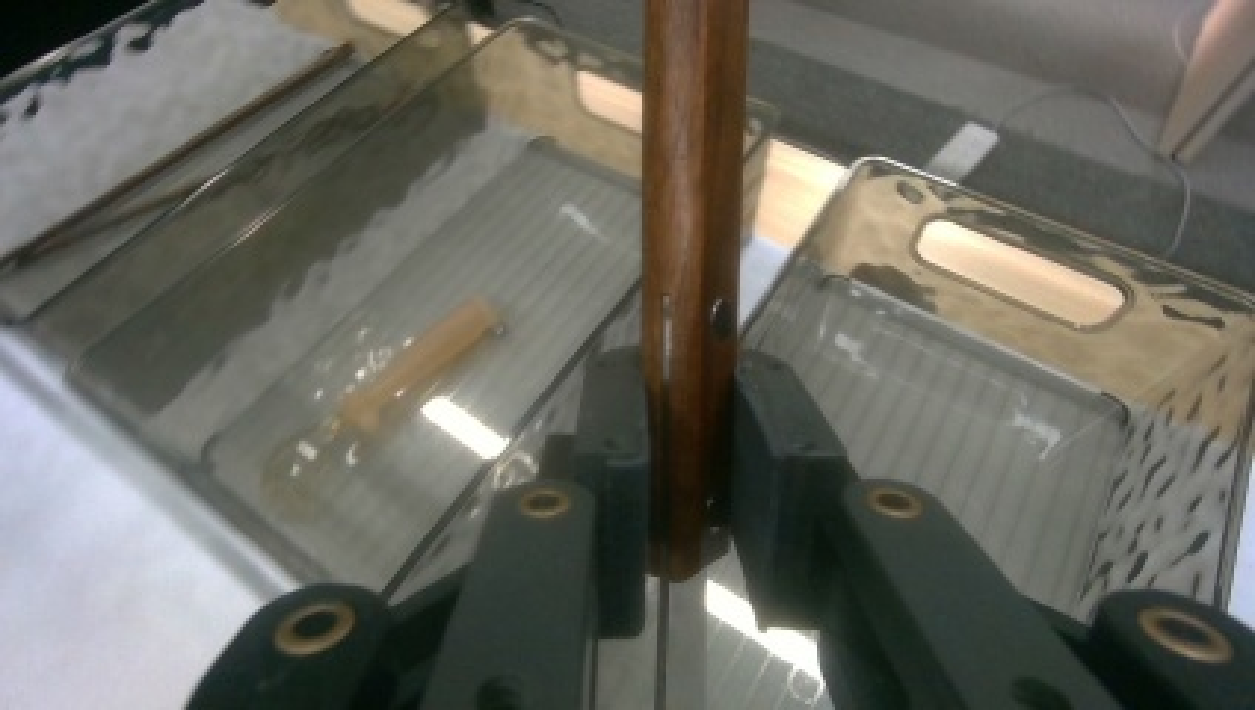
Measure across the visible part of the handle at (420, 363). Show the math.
True size ≈ 8.3 cm
Edge pixels: (347, 425), (489, 305)
Size in pixels = √((489 - 347)² + (425 - 305)²) = 186 px
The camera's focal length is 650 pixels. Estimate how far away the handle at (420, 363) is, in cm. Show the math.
Depth = focal length · true size / size in pixels = 650 · 8.3 / 186 = 29.0 cm
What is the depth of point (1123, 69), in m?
1.494
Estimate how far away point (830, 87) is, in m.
1.483
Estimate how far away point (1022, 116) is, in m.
1.413
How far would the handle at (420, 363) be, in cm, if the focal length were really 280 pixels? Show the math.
Depth = focal length · true size / size in pixels = 280 · 8.3 / 186 = 12.5 cm
